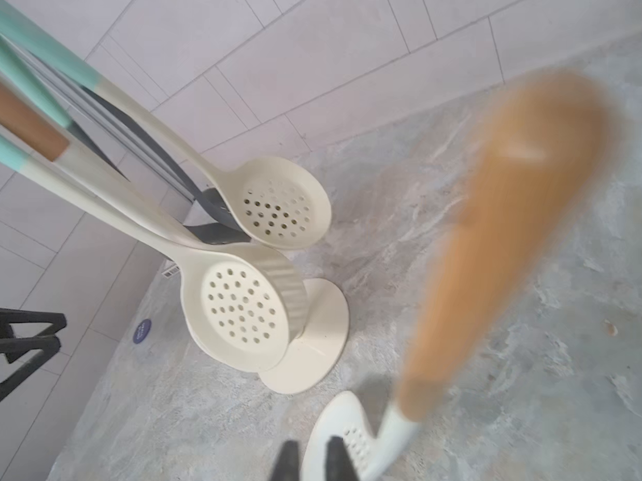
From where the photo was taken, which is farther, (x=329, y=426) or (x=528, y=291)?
(x=329, y=426)

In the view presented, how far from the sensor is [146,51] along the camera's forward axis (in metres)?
0.607

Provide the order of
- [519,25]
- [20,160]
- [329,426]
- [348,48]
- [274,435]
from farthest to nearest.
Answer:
[348,48] > [519,25] > [274,435] > [329,426] > [20,160]

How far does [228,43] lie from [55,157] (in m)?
0.397

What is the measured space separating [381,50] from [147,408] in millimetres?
610

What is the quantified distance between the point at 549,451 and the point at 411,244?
0.713 feet

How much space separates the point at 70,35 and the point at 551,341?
84.1 cm

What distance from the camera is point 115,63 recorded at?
25.70 inches

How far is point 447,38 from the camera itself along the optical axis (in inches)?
17.92

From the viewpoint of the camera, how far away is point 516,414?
0.856 ft

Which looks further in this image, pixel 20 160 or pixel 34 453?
pixel 34 453

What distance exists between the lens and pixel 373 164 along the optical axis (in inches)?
20.51

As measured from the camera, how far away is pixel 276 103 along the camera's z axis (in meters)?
0.606

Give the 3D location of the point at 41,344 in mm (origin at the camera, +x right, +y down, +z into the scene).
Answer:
(-332, 115, 399)

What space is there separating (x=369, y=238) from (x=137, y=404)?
1.513 feet

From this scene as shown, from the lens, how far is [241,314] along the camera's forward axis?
306 mm

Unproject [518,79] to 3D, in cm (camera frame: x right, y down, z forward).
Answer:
(24.4, -18.5, 44.7)

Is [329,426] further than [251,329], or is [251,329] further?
[329,426]

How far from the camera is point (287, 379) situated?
0.404 metres

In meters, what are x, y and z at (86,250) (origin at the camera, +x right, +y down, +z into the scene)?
(-0.523, 0.022, 0.759)

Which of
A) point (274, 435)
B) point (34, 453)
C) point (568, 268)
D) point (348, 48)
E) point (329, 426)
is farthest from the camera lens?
point (34, 453)

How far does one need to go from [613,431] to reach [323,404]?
234 millimetres

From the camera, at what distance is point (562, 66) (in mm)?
415
